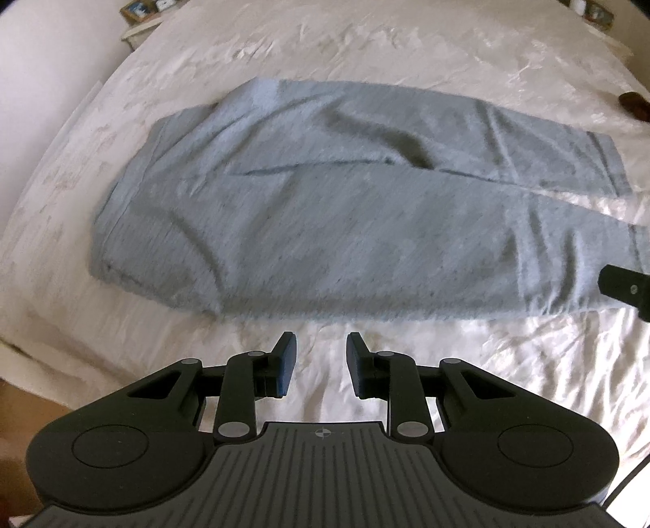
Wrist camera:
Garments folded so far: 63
Query: Please tell me the depth of point 86,292 as seen from the camera.
Result: 0.327 meters
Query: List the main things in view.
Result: Grey trousers, bed with pale cover, black gripper
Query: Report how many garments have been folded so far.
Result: So far, 63 garments have been folded.
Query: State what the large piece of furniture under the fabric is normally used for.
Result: Sleeping or resting
Query: Check if point 221,347 is closer to camera than point 354,156.
Result: yes
Query: Check which of point 546,243 and the white bedspread seen at 365,48 is farther from the camera.
Result: the white bedspread seen at 365,48
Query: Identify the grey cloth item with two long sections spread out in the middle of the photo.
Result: It looks like a pair of grey trousers.
